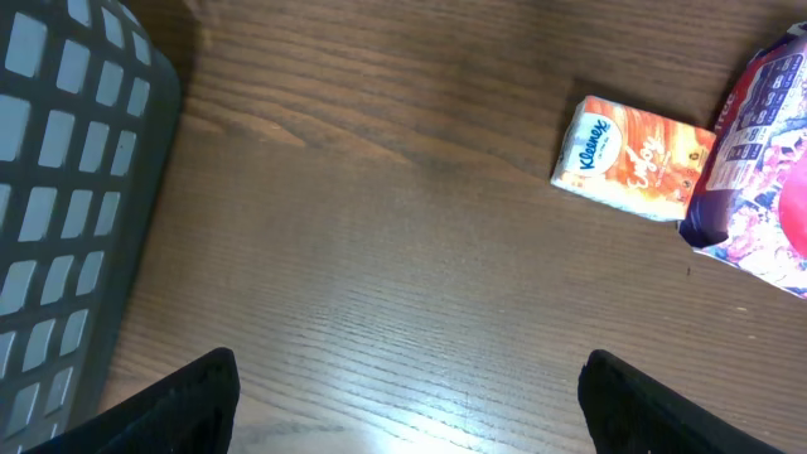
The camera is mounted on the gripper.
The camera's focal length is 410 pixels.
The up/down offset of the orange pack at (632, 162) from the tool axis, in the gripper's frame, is 5 mm up.
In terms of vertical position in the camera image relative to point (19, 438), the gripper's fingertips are further up.
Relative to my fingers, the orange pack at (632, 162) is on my right.
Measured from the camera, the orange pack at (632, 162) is 229 mm away.
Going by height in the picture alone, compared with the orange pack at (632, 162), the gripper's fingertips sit lower.
